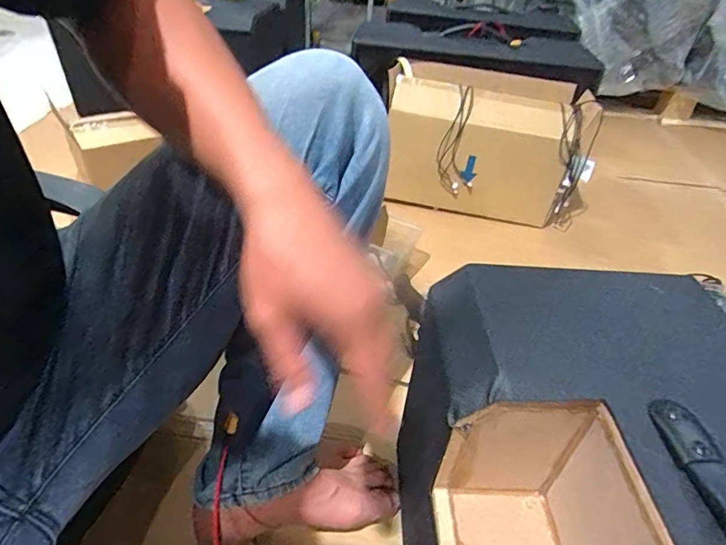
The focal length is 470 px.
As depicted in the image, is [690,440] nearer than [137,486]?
Yes

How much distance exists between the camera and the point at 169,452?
572 millimetres

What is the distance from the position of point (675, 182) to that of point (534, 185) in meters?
0.648

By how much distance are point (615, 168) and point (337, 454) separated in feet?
4.134

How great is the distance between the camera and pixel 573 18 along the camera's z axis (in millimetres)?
1648

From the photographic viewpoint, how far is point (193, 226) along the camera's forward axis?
39.9cm

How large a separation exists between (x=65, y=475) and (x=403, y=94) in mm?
940

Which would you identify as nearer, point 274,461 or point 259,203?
point 259,203

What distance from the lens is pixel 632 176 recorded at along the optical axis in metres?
1.396

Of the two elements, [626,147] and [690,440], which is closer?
[690,440]

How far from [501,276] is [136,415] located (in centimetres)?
34.0

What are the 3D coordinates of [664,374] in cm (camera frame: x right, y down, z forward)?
(21.6, 7.4, 33.3)

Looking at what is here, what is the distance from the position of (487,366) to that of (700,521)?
5.71 inches

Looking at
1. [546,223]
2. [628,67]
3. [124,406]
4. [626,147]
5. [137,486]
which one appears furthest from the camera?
[628,67]

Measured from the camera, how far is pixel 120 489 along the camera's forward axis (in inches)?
21.05

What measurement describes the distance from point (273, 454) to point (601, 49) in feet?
5.978

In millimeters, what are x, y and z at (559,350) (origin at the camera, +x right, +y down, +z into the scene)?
(148, 59, 351)

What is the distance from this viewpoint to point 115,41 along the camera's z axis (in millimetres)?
337

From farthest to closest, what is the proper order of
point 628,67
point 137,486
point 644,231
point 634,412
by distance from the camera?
point 628,67
point 644,231
point 137,486
point 634,412

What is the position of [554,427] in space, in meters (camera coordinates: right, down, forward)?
(0.142, 0.115, 0.342)

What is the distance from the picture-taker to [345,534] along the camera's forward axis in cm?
53.6

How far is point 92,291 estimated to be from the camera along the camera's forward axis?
1.255ft

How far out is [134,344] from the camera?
376mm
